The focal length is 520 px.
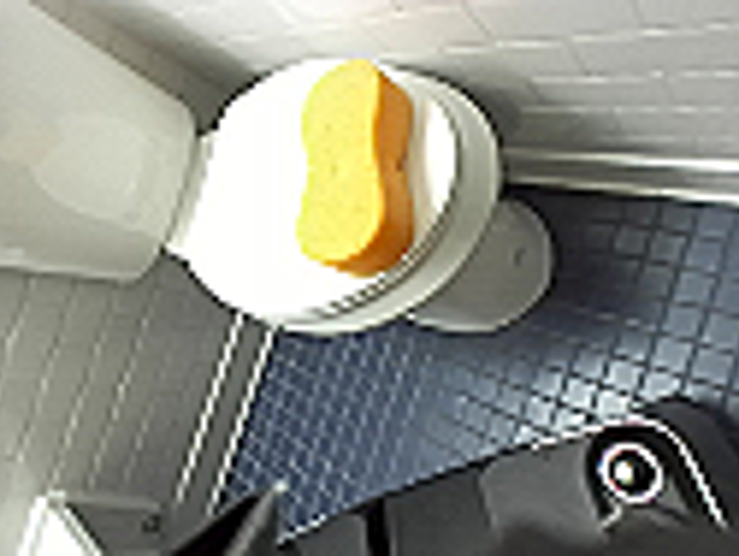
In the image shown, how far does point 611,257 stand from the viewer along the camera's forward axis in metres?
0.87

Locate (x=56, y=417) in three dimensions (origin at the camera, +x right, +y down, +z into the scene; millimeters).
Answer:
(-627, 278, 1012)

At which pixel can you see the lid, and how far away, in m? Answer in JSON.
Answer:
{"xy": [245, 192], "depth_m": 0.804}

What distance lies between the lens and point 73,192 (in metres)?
0.76

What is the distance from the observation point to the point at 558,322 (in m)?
0.90

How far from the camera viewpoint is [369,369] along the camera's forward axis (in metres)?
1.12

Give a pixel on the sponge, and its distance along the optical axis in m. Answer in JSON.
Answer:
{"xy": [351, 168], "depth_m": 0.538}

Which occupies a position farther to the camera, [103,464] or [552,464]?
[103,464]

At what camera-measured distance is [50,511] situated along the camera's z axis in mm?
986

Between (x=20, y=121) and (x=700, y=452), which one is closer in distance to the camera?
(x=700, y=452)

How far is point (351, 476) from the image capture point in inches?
43.11

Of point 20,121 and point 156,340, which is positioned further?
point 156,340

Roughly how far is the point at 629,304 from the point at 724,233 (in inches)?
6.51

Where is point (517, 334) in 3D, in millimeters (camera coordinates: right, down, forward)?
(268, 102, 943)

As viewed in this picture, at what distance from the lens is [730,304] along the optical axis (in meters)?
0.75

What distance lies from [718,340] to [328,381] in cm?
75.8

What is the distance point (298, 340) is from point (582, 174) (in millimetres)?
741

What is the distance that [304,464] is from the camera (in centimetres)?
118.1

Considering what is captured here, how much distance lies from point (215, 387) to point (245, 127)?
2.377 feet
